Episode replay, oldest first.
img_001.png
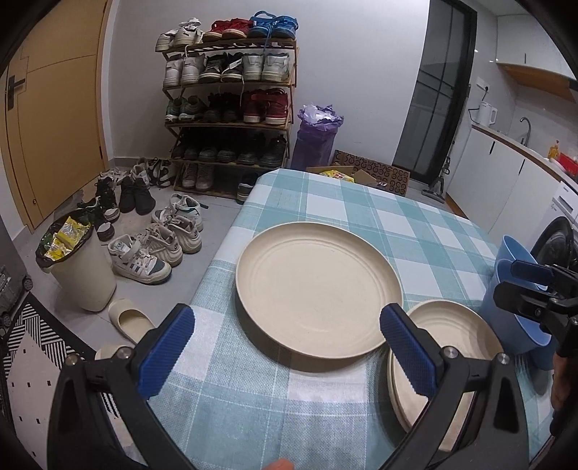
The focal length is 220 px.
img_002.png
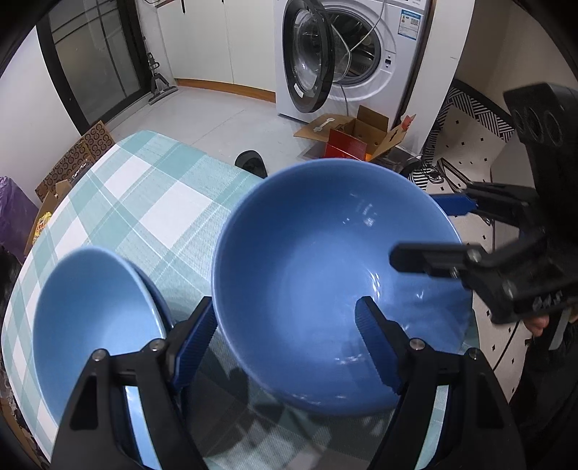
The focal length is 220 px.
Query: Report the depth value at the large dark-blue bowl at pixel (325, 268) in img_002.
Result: The depth is 175 mm.
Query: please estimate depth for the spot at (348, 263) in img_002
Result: About 178 mm from the camera.
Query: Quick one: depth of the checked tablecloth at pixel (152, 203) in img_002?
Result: Around 254 mm.
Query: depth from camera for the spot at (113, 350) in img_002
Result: It's roughly 147 mm from the lens.
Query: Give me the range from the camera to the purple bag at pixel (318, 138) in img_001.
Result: Somewhere near 864 mm.
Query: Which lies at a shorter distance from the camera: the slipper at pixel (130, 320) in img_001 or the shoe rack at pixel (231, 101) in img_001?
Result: The slipper is the nearer one.
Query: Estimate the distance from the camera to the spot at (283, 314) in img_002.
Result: Roughly 148 mm.
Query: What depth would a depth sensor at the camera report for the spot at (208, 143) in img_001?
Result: Roughly 1083 mm from the viewpoint.
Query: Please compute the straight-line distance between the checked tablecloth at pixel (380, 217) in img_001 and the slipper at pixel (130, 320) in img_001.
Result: I'd say 782 mm.
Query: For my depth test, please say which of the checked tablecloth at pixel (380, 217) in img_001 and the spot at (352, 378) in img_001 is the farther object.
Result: The checked tablecloth at pixel (380, 217) in img_001 is the farther one.
